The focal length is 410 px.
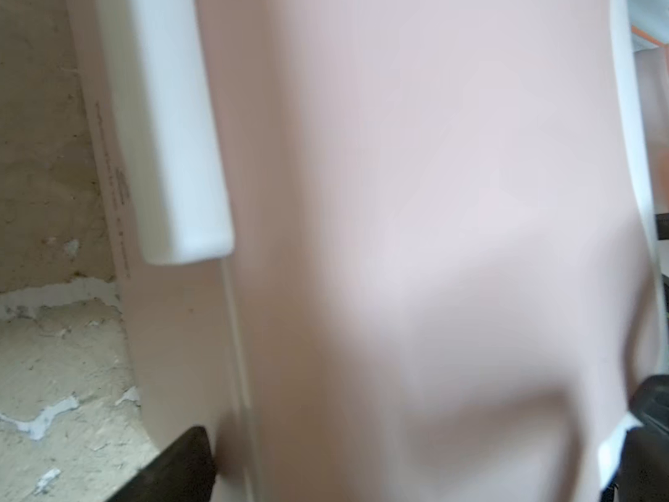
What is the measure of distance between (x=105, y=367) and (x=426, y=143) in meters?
0.17

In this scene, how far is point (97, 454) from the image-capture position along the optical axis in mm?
184

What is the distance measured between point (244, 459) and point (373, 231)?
0.05 metres

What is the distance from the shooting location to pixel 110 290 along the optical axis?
0.611 ft

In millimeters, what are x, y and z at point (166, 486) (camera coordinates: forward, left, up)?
(89, 30, -41)

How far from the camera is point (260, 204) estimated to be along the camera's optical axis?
64 millimetres

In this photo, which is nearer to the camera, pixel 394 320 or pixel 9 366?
pixel 394 320

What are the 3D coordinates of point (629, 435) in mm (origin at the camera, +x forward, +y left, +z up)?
(83, -65, -38)

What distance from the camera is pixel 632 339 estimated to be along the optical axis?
4.53 inches

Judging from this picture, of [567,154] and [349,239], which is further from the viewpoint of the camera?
[567,154]

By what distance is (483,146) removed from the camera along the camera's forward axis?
7.1 cm

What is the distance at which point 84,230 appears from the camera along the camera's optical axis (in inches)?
7.16

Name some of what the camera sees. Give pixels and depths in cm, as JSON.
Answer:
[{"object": "white latch", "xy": [163, 101], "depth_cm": 6.4}]

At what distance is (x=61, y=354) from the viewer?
0.585ft

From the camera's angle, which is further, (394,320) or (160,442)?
(160,442)

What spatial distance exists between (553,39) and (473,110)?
0.03 metres

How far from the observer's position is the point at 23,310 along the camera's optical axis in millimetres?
173
